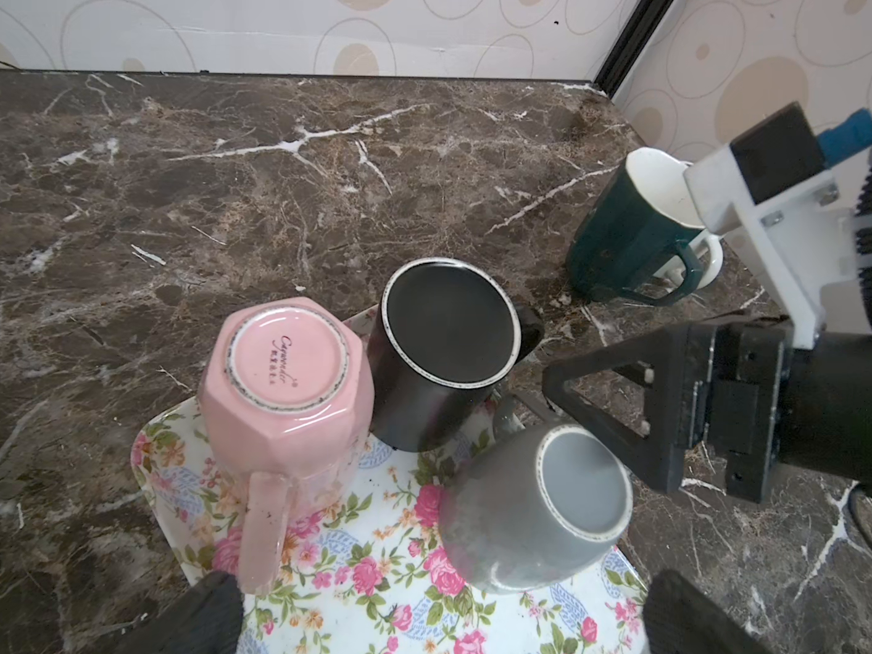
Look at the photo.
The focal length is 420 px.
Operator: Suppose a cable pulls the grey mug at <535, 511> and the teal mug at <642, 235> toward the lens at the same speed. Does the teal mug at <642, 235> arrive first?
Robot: no
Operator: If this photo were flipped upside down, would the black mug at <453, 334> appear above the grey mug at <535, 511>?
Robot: no
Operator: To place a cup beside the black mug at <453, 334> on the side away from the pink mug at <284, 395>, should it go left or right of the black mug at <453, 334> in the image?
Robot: right
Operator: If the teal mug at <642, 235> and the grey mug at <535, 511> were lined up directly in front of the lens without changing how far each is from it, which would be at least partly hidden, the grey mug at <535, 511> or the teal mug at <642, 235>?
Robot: the teal mug
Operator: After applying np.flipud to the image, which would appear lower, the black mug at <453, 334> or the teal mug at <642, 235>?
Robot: the teal mug
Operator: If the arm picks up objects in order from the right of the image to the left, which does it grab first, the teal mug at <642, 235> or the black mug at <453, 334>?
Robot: the teal mug
